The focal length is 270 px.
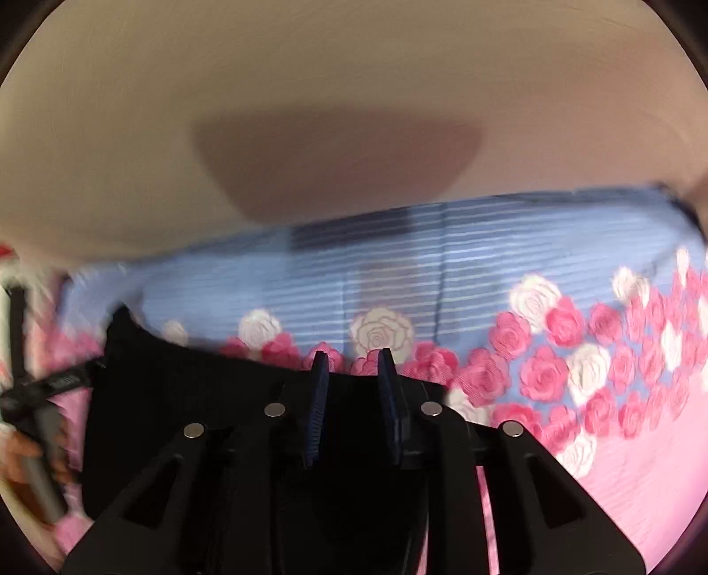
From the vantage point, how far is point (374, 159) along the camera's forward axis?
0.357ft

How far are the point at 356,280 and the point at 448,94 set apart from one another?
16.2 centimetres

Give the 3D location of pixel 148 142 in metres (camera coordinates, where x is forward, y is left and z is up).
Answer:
(0.076, 0.080, 0.061)

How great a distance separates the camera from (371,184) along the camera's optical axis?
0.433 feet

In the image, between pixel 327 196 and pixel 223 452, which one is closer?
pixel 223 452

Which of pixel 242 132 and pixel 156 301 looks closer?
pixel 242 132

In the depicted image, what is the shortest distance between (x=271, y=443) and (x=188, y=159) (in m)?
0.114

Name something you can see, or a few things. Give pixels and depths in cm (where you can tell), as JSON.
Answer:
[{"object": "beige wall", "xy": [354, 89], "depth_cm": 6.7}, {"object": "pants", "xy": [177, 398]}]

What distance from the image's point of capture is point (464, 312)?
0.595 ft

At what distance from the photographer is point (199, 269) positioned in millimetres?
280

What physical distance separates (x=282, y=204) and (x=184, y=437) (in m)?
0.128

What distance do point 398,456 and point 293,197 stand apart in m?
0.131

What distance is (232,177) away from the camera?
0.375 feet

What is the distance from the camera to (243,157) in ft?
0.325

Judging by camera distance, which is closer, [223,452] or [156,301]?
[223,452]

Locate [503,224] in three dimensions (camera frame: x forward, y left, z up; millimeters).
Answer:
(193, -128, 56)

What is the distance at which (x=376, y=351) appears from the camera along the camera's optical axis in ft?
0.631

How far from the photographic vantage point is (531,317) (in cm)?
16.0
